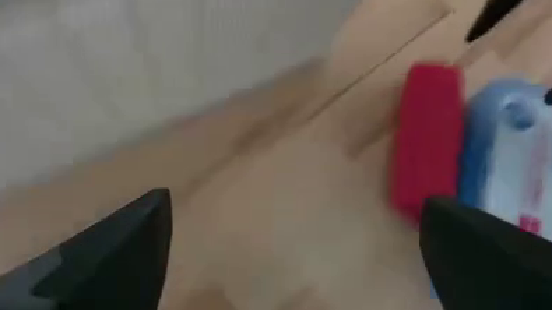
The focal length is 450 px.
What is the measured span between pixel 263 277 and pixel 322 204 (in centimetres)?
7.0

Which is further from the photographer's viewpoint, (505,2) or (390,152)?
(390,152)

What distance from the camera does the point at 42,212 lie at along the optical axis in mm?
319

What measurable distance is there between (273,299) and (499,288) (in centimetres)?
26.0

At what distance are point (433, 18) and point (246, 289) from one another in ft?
0.948

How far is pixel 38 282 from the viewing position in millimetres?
62

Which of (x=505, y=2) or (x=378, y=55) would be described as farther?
(x=378, y=55)

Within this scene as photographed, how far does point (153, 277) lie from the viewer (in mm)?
91

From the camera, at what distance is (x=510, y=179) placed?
11.39 inches

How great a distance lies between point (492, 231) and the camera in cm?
8.5

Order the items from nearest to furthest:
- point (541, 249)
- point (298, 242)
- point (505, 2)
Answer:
point (541, 249) < point (505, 2) < point (298, 242)

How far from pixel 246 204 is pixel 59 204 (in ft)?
0.447

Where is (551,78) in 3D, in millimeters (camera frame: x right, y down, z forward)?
(243, -68, 407)

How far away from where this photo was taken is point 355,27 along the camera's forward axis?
1.314ft

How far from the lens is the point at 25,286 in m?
0.061

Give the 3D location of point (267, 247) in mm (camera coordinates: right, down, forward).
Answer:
(-7, 67, 334)

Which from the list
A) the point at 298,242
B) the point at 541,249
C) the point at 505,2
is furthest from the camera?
the point at 298,242

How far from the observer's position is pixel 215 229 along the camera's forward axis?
333 millimetres

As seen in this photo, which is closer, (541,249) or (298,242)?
(541,249)

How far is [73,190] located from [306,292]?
18.5 centimetres

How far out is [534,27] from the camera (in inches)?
16.70

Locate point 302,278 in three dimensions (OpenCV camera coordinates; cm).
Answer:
(1.8, 8.9, 33.1)

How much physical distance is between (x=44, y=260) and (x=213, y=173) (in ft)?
0.905
